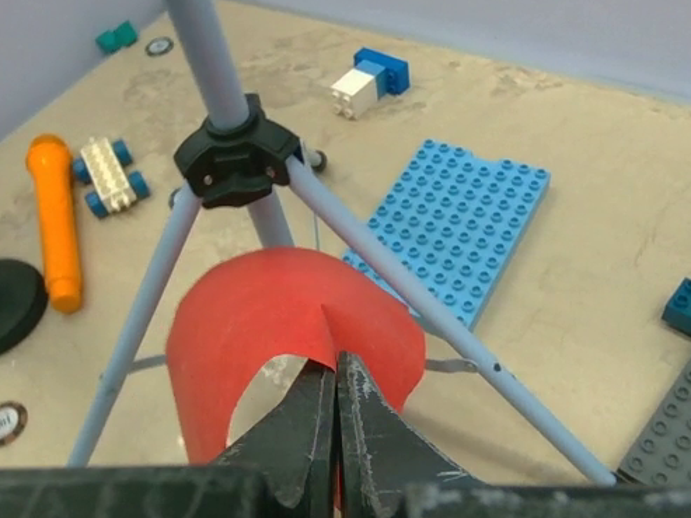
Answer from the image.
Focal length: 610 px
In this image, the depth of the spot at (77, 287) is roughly 55.8 cm.
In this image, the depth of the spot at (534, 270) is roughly 51.3 cm.
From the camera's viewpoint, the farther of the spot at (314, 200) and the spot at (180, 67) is the spot at (180, 67).
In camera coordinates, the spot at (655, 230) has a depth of 51.9 cm.
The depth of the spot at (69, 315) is 56.2 cm.
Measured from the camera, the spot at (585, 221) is 53.6 cm away.
